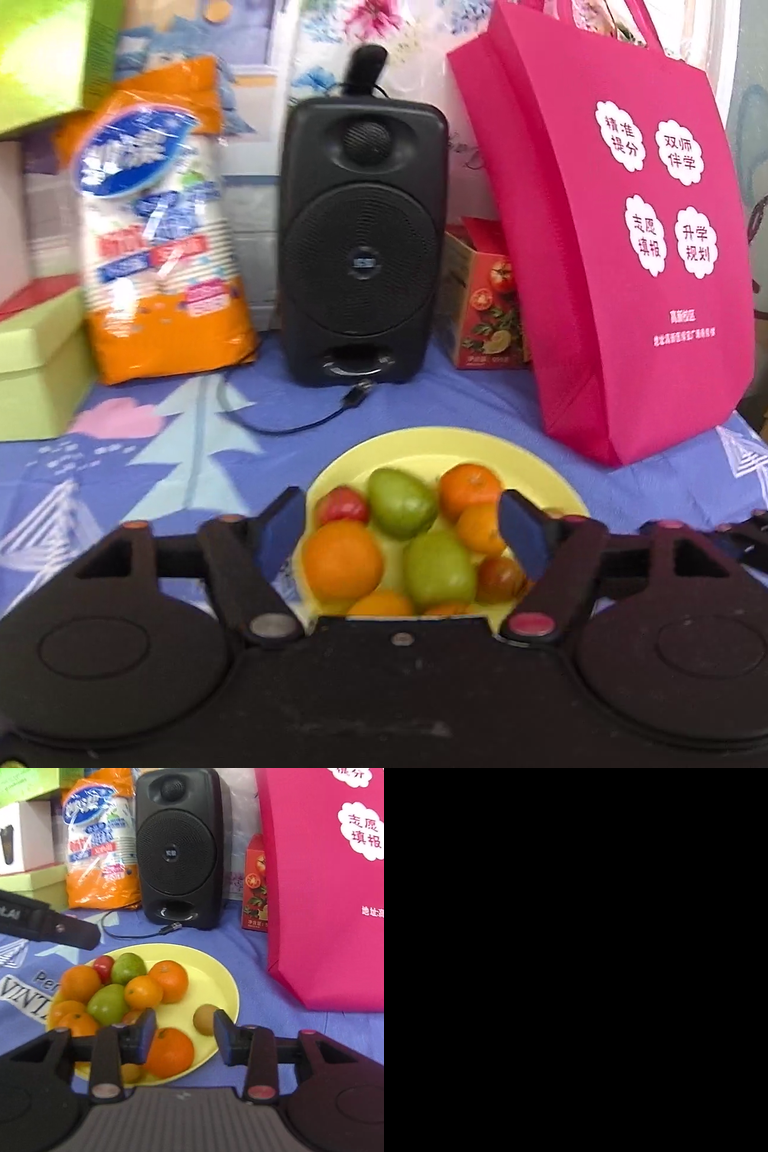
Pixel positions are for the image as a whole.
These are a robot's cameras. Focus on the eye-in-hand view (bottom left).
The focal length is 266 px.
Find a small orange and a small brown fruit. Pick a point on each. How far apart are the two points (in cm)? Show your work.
Small orange: at (143, 992), depth ≈ 21.8 cm
Small brown fruit: at (206, 1018), depth ≈ 21.0 cm
Gap across the image ≈ 5.5 cm
Depth gap = 21.8 - 21.0 = 0.8 cm
Total distance = √(gap across the image² + depth gap²) = √(5.5² + 0.8²) = 5.6 cm
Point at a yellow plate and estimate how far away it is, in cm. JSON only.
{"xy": [216, 978], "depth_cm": 27.1}
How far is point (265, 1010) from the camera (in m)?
0.237
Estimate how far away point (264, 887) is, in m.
0.329
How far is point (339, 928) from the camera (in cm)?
21.3
